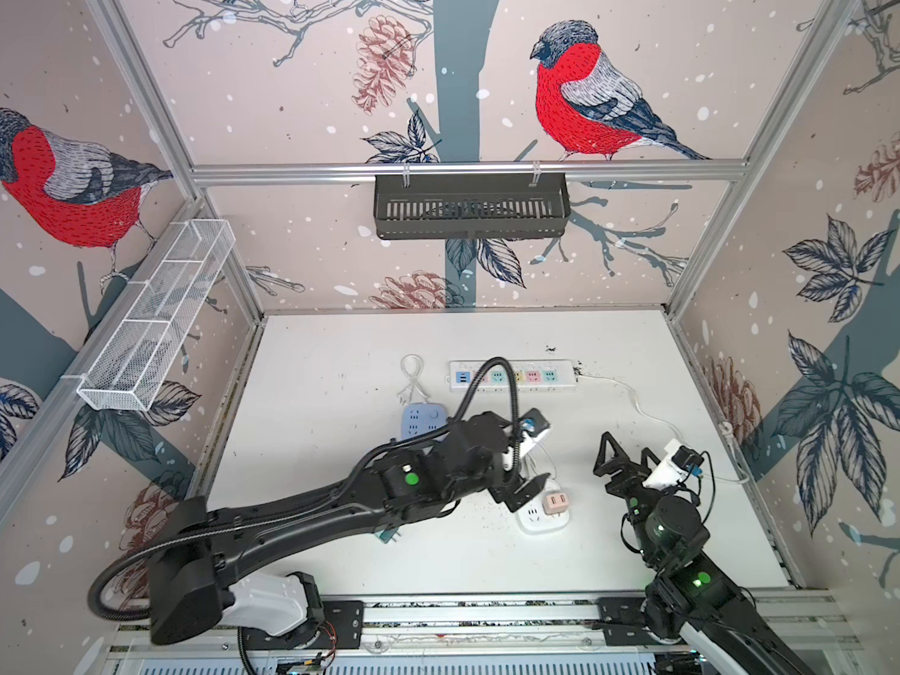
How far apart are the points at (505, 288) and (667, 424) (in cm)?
53.4
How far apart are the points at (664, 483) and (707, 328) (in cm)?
59.5
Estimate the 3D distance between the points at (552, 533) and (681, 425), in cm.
40.3
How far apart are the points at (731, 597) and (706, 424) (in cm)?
48.4
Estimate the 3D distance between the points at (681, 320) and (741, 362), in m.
0.297
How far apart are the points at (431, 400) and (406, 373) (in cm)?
9.9
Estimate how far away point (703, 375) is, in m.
1.146
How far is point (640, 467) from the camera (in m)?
0.714
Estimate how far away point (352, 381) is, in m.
1.083
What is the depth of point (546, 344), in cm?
115.2
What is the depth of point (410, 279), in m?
1.207
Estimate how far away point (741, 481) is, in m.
0.910
